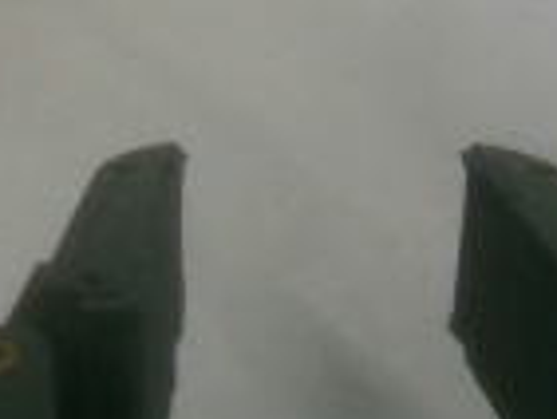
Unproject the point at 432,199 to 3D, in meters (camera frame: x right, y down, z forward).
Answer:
(0.027, -0.002, 0.156)

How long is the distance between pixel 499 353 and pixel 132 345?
3.9cm

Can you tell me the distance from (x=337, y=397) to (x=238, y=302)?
22mm

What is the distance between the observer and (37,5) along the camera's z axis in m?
0.17

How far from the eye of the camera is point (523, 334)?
0.09 m

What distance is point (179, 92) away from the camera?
165mm

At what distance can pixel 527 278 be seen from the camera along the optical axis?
0.08 meters

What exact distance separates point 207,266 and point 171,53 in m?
0.05

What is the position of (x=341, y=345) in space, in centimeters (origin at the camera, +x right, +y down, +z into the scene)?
(1.0, 2.2, 14.3)

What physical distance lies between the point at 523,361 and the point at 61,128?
4.10 inches

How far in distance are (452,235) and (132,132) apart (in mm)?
61

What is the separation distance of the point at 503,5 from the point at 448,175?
0.04 m

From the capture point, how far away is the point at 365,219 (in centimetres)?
15.4

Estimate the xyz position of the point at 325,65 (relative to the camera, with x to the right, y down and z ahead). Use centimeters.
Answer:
(0.9, -2.9, 16.8)

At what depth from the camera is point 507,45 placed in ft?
0.56

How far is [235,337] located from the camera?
0.14 meters

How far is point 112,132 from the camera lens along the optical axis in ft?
0.53

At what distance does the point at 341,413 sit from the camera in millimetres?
138

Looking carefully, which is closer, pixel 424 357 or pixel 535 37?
pixel 424 357
